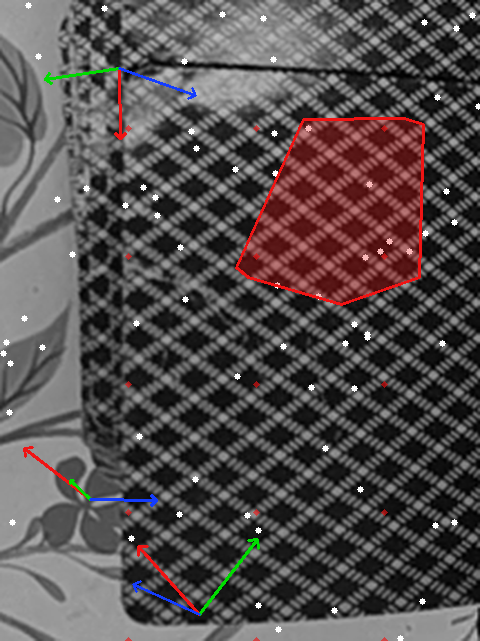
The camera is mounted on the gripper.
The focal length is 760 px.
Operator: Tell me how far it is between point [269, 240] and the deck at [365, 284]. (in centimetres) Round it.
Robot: 1 centimetre
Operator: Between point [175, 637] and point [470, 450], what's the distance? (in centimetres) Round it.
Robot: 6 centimetres
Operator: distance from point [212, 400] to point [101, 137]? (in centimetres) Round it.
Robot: 3 centimetres
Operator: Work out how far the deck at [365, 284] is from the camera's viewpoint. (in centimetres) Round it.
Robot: 8 centimetres
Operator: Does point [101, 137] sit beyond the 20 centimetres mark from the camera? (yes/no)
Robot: no
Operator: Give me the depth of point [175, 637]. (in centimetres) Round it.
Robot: 11 centimetres
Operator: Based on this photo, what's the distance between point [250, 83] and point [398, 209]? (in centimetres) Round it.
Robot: 2 centimetres
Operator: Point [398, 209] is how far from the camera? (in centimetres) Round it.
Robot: 8 centimetres
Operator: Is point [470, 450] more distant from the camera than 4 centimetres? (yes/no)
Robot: yes
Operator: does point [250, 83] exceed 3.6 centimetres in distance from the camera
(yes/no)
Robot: yes
